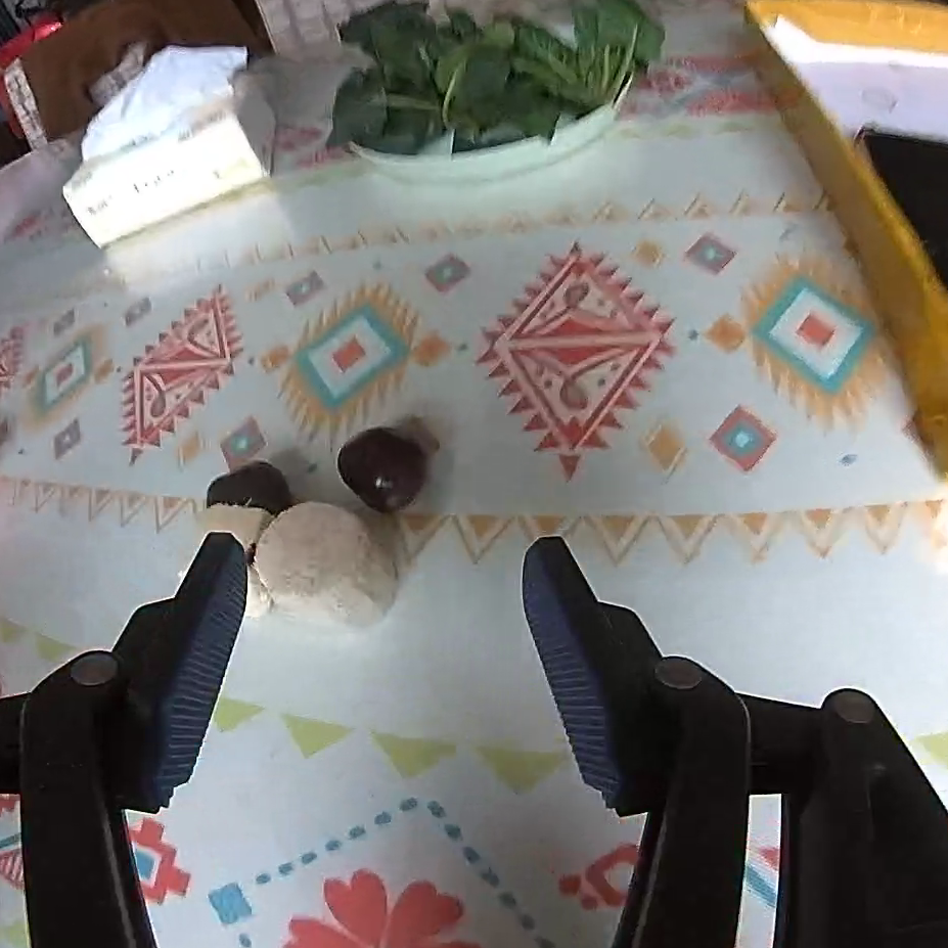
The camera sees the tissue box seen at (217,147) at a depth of 36.6cm.
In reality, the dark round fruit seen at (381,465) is 2.7cm wide.
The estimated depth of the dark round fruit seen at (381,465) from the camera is 19.1cm.
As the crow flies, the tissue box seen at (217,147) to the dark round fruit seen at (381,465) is 26.8cm.
